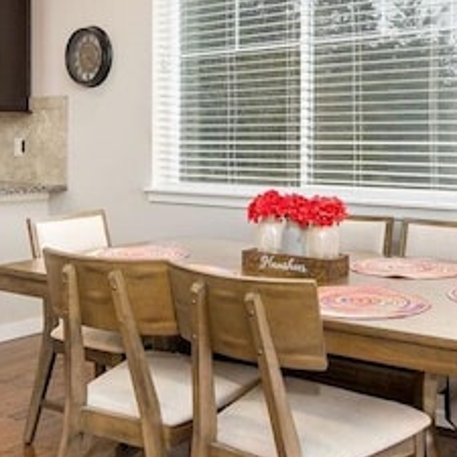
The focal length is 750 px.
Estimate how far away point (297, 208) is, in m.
2.428
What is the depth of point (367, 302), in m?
2.047
